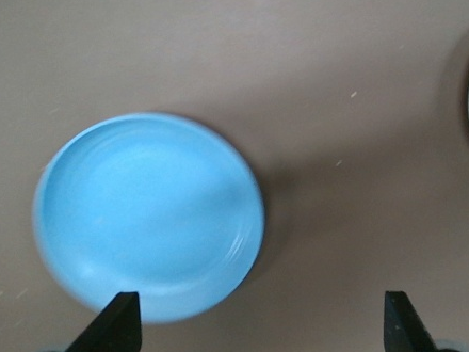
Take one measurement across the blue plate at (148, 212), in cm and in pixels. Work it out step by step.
True size ≈ 20.2 cm
Edge pixels: (36, 190), (261, 241)
Apparent size = √((261 − 36)² + (241 − 190)²) = 231 px
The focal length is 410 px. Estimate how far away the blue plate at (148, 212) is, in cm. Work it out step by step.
Depth = focal length × true size / apparent size = 410 × 20.2 / 231 = 35.9 cm
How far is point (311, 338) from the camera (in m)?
0.436
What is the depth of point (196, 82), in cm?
36.9
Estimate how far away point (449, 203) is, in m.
0.414
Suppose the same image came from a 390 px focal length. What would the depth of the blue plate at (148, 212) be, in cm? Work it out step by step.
Depth = focal length × true size / apparent size = 390 × 20.2 / 231 = 34.1 cm
